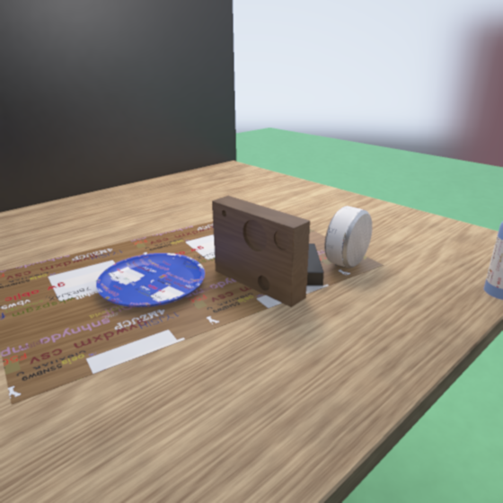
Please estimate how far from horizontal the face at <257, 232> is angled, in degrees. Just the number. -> 89
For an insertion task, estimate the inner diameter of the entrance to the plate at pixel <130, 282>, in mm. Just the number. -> 134
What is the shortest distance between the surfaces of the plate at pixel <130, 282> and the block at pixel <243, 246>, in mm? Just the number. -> 18
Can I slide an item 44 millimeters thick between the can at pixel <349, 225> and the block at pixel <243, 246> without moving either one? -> Yes
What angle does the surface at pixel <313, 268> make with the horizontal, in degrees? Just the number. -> 2
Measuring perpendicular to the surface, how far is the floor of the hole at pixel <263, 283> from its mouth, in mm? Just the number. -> 8
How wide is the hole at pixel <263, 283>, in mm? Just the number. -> 21
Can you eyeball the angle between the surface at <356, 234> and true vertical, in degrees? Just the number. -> 0
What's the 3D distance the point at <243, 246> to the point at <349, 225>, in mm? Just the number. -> 146
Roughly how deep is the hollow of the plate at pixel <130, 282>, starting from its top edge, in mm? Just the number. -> 9
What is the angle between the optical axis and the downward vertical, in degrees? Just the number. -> 64
